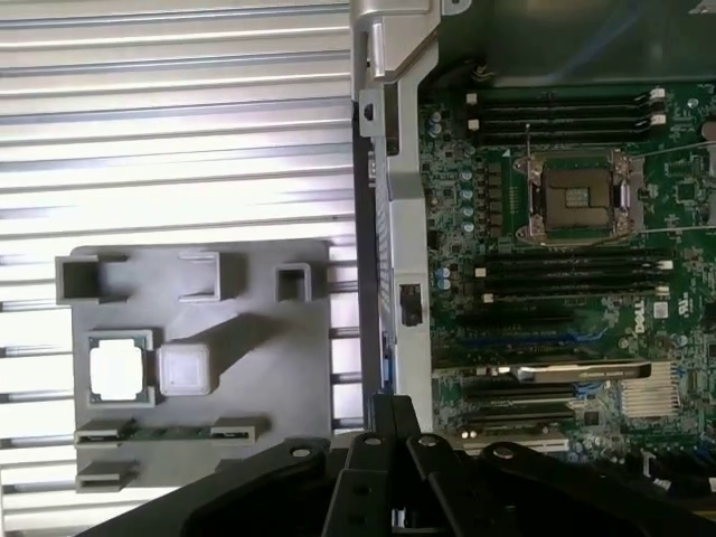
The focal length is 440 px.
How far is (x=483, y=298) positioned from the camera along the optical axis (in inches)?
13.55

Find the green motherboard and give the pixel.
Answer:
[576, 196]

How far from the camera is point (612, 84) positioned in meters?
0.359

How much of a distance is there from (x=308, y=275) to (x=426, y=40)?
17.9 cm

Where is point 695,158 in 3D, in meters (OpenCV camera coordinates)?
(0.282, -0.096, 0.363)

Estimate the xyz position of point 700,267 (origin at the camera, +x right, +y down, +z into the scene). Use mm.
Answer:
(287, -5, 364)

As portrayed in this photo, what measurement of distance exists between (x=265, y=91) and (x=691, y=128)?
1.170 ft

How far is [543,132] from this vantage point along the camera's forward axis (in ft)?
1.180

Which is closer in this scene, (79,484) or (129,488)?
(79,484)

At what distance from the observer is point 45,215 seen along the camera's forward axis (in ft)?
1.212

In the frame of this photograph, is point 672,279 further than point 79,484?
Yes

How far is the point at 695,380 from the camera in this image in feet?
1.200

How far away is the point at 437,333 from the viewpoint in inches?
14.30

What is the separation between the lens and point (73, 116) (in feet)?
1.207

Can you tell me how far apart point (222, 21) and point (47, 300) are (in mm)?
279

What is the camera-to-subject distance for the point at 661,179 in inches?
14.29

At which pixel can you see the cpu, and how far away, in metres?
(118, 369), 0.349 metres

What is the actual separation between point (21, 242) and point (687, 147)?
1.853ft
